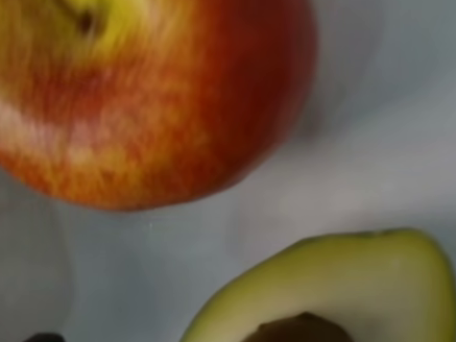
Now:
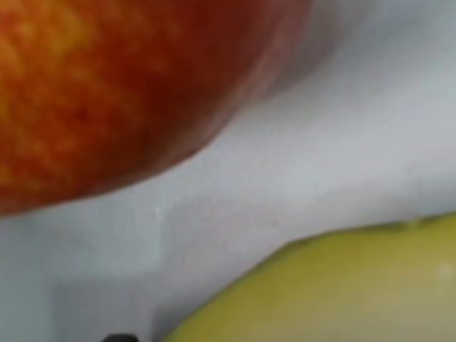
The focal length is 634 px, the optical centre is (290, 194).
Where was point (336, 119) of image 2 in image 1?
[317, 162]
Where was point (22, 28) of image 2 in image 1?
[176, 129]
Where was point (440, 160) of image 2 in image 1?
[384, 192]
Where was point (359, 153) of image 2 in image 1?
[331, 185]
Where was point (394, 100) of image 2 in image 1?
[356, 152]
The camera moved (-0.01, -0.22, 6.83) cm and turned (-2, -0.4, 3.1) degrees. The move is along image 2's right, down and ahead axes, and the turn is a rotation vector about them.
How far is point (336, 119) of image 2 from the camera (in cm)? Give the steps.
In image 1: (317, 162)
Lens distortion: small
Without the rotation = (317, 162) rotated by (2, 0.4, -3.1) degrees = (319, 138)
Disparity in y = 138 - 119 = 19 px
Pixels from centre = 138 - 194 = -56 px
Depth = (focal length * move down - pixels from centre * move ahead) / disparity = (634 * (-0.22) - (-56) * 6.83) / 19 = (-139.48 - (-382.48)) / 19 = 243 / 19 = 12.8 cm
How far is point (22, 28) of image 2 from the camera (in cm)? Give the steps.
In image 1: (176, 129)
Lens distortion: small
Without the rotation = (176, 129) rotated by (2, 0.4, -3.1) degrees = (176, 113)
Disparity in x = 176 - 22 = 154 px
Pixels from centre = 176 - 290 = -114 px
Depth = (focal length * move right - pixels from centre * move ahead) / disparity = (634 * (-0.01) - (-114) * 6.83) / 154 = (-6.34 - (-778.62)) / 154 = 772.28 / 154 = 5.0 cm
